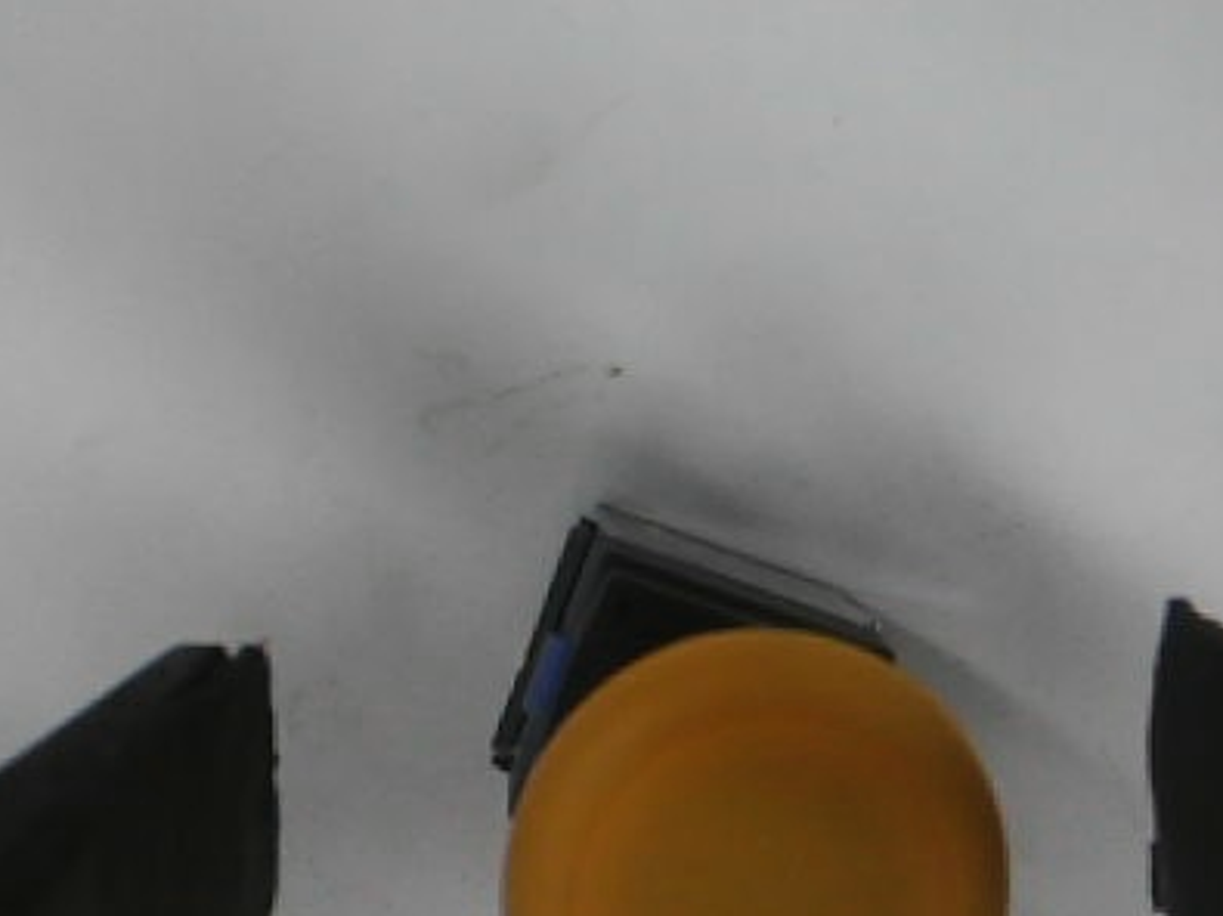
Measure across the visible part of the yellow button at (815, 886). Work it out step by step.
Real size ≈ 3.9 cm
Opposite edges: (506, 886), (1007, 886)
Apparent size = 1007 - 506 = 501 px
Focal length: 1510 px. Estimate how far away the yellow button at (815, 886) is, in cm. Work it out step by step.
Distance from the camera = focal length × real size / apparent size = 1510 × 3.9 / 501 = 11.8 cm
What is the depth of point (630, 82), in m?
0.184
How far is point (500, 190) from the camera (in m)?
0.183
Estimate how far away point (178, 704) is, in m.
0.099
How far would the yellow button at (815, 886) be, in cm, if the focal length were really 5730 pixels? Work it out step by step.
Distance from the camera = focal length × real size / apparent size = 5730 × 3.9 / 501 = 44.6 cm
